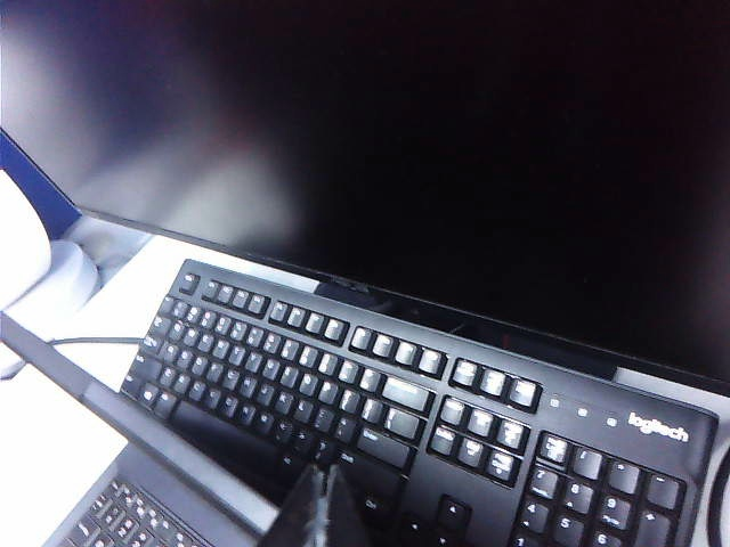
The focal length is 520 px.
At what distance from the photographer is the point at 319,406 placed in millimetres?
386

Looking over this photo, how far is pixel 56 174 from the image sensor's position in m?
0.42

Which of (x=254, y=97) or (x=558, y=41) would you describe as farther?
(x=254, y=97)

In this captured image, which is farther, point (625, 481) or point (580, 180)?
point (625, 481)

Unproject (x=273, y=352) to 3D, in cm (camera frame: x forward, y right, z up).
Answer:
(42.2, -8.0, -6.6)

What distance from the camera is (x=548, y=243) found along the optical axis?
0.657 feet

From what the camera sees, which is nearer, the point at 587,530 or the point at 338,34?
the point at 338,34

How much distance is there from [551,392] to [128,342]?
1.365ft

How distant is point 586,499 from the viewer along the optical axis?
0.29m

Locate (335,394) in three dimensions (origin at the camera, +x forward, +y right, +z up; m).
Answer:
(0.380, -0.026, -0.090)

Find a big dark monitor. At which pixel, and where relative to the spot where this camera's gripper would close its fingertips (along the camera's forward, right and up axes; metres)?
[432,148], offset (0.094, 0.031, 0.082)

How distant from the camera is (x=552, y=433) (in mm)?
309

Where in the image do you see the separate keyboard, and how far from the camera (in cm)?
[423, 400], 34.8 cm

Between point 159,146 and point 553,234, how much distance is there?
8.81 inches

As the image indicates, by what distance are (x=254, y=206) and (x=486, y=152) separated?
16.1cm

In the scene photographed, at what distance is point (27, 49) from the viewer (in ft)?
0.92

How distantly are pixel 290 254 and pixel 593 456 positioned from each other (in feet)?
0.70

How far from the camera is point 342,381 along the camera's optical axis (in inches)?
15.00

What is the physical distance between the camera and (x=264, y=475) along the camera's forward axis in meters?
0.38
